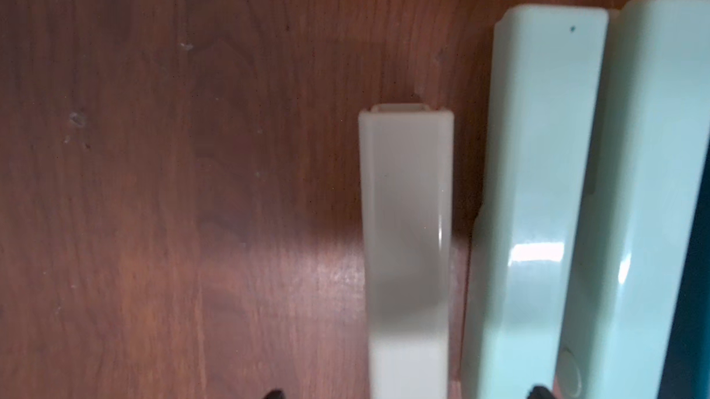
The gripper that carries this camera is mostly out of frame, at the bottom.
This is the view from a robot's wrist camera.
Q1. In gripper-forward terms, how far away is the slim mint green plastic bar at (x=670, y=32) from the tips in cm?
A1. 5.3

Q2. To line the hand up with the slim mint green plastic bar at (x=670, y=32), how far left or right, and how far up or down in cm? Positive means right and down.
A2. 7.3, -7.1

